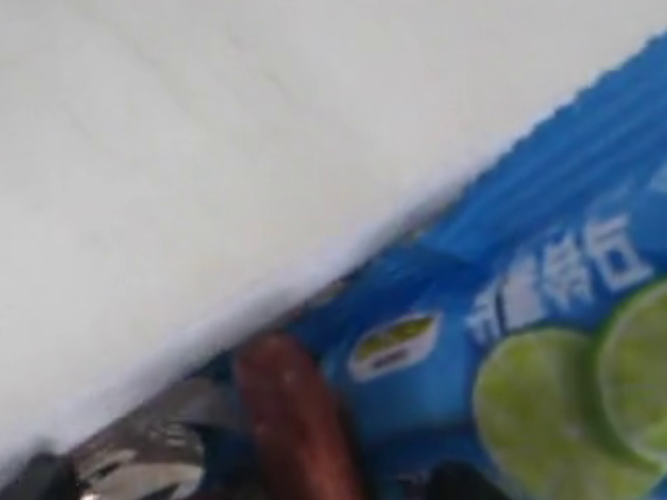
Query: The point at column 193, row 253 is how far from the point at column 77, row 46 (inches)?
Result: 2.0 inches
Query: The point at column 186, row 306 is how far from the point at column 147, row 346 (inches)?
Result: 0.5 inches
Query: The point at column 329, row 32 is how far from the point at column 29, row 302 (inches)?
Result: 3.5 inches
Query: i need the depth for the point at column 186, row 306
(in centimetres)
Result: 21.3 centimetres
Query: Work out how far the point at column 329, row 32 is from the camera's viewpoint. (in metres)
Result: 0.228 metres
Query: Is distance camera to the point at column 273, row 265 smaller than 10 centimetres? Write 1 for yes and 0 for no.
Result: 0
